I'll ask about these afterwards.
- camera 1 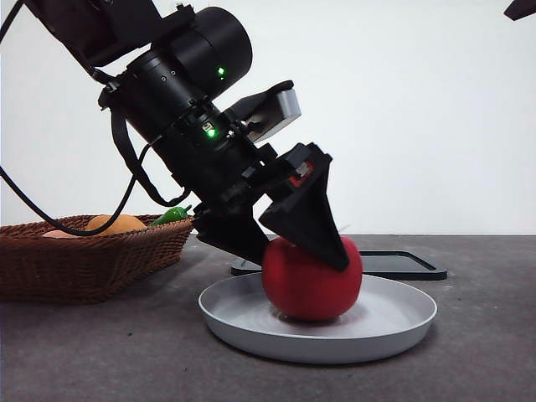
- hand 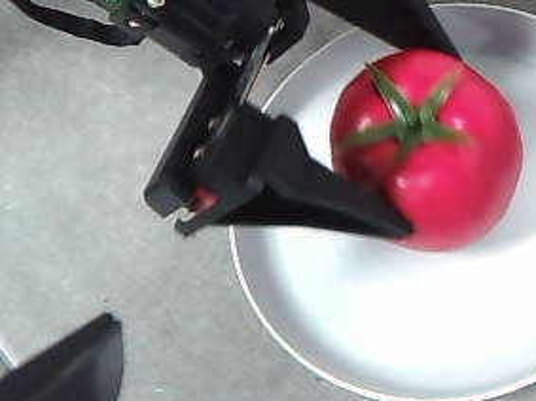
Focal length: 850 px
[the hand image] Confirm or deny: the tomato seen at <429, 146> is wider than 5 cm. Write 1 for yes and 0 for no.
1
